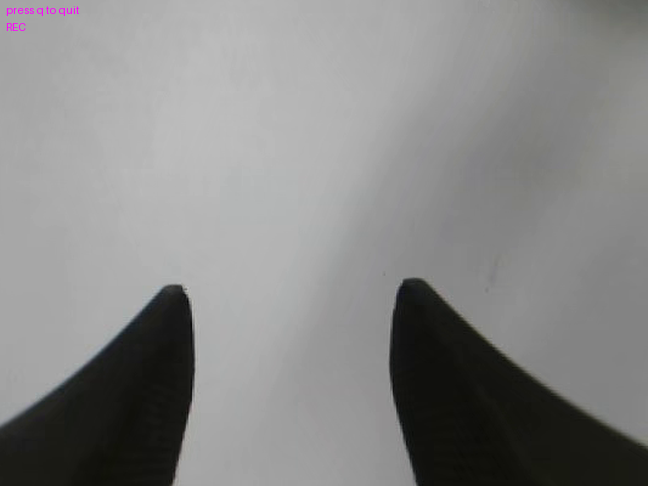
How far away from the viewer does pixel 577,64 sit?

285 mm.

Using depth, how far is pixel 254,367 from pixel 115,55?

177 mm.

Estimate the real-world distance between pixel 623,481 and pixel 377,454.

293 mm.

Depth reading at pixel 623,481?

62 mm.

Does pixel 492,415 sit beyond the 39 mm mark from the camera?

Yes.

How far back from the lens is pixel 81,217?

307 mm.

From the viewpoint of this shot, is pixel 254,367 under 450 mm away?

Yes.

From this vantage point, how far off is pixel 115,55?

285 mm.

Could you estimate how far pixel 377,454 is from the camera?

340 mm.

